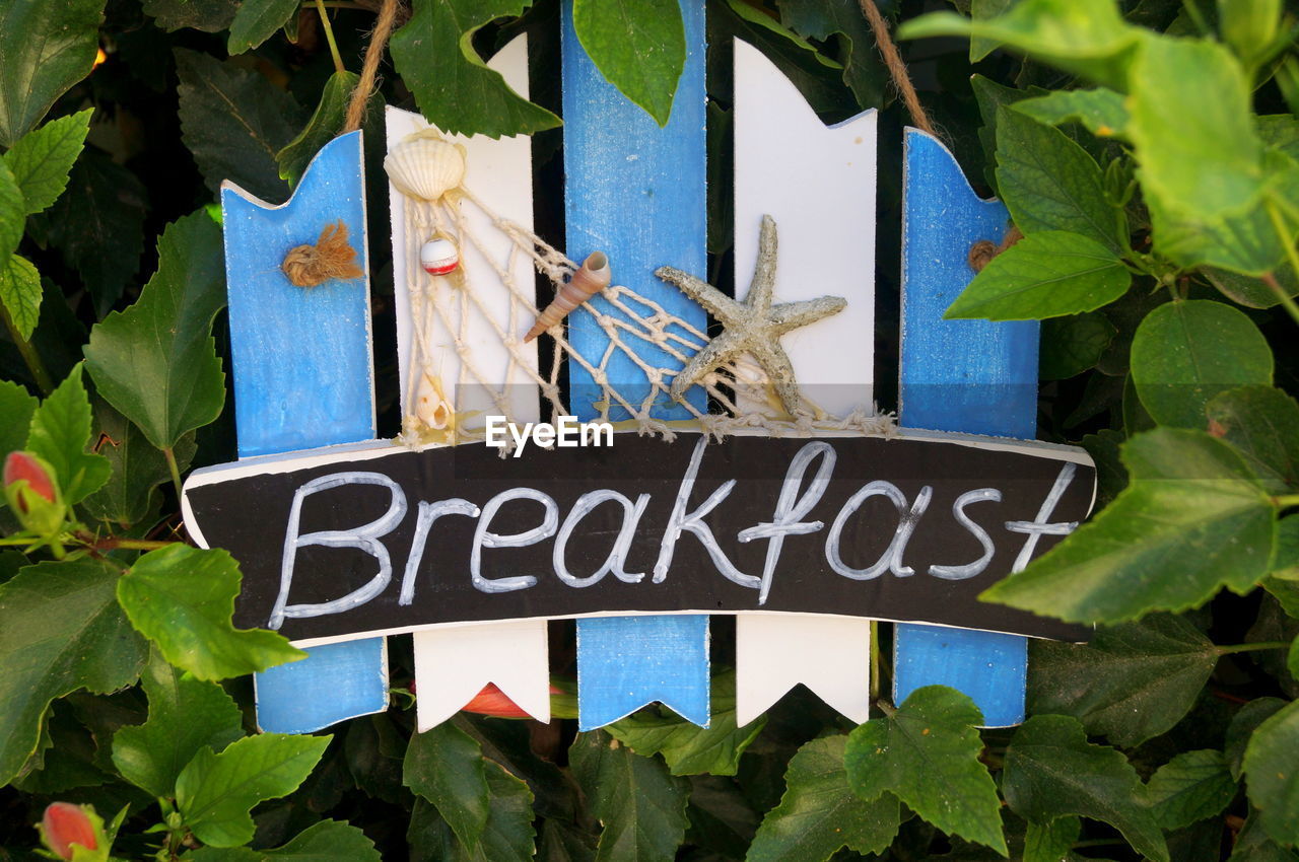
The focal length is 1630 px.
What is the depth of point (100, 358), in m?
0.572
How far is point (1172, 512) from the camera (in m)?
0.459
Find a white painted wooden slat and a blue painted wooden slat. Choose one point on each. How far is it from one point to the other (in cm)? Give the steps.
White painted wooden slat: at (817, 352), depth ≈ 57.9 cm
Blue painted wooden slat: at (304, 397), depth ≈ 56.7 cm
Offset in the image plane ≈ 18.0 cm
Depth offset = 57.9 - 56.7 = 1.2 cm
Distance = √(offset in the image plane² + depth offset²) = √(18.0² + 1.2²) = 18.0 cm
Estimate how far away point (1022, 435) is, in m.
0.584
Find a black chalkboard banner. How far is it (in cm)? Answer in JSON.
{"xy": [638, 528], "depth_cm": 57.1}
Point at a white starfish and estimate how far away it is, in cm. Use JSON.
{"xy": [751, 322], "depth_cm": 56.6}
